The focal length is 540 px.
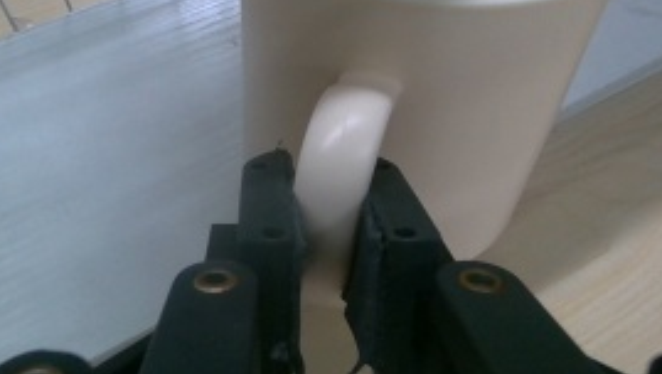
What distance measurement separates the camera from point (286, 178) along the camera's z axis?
9.7cm

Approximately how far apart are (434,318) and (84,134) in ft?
0.538

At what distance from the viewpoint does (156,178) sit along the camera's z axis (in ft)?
0.610

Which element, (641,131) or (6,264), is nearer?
(6,264)

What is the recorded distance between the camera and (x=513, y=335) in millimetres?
65

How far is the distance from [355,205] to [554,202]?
146 millimetres

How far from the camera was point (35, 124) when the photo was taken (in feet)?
0.638

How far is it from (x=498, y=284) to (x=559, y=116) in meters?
0.171

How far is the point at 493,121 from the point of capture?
112 millimetres

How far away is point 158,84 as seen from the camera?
0.210 m

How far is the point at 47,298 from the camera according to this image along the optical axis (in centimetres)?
16.0

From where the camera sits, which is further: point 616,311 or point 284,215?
point 616,311

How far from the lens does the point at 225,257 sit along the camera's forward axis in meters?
0.083

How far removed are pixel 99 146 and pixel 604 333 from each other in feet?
0.609

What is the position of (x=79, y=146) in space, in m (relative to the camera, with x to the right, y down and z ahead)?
(-0.094, -0.015, 0.191)

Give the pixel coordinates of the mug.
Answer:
(431, 25)

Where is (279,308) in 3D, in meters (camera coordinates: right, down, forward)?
(-0.008, 0.018, 0.080)
